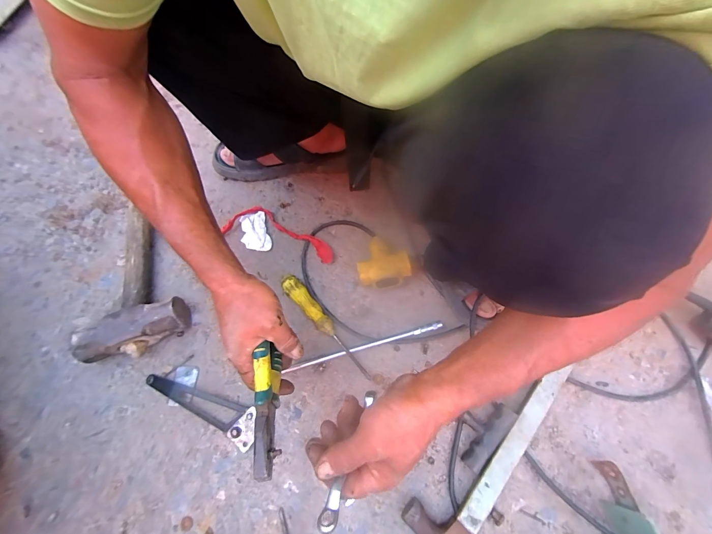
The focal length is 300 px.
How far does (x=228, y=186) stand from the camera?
23.40 inches

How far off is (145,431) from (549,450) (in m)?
0.564

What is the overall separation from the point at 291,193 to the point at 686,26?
537 millimetres

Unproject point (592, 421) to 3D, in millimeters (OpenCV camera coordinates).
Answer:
(341, 223, 438)

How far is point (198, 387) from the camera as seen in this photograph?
1.464ft

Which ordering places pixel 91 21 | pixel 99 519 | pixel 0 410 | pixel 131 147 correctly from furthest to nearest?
pixel 0 410 → pixel 99 519 → pixel 131 147 → pixel 91 21

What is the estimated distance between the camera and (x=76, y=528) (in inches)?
15.01

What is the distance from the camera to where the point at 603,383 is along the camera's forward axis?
18.09 inches

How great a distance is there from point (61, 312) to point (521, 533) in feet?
2.459

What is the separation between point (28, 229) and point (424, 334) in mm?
739

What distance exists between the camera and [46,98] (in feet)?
2.201

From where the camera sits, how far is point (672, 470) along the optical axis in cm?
41.7

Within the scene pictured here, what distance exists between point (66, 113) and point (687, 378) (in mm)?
1264

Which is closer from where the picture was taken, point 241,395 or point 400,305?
point 241,395

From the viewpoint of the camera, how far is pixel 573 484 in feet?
1.348

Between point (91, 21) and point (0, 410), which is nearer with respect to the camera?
point (91, 21)

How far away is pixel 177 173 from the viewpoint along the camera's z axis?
319mm

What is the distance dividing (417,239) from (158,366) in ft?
1.512

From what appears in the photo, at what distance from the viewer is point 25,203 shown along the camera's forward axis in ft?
1.906

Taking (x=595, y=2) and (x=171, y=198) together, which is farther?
(x=171, y=198)

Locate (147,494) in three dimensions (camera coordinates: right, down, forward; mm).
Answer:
(-271, 295, 394)

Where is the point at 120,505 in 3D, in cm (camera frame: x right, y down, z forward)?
(-30.4, 30.7, 39.2)

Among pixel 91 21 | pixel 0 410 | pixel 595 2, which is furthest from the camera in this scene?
pixel 0 410
